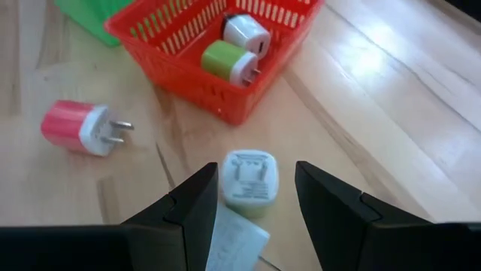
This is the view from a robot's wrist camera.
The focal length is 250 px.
Aligning the TCP with the white block located at x=237, y=237 requires a shift to the left.
Centering the tool tip on the white charger located at x=246, y=31 calls for a sideways translation of 6 mm left.
Looking down the gripper's axis, the fingertips are behind the white charger located at x=246, y=31 by 116 mm.
Looking through the camera, the white block located at x=237, y=237 is about 124 mm away.
Aiming the tool tip at the pink charger located at x=79, y=126 without moving forward requires 111 mm left and 8 mm up.
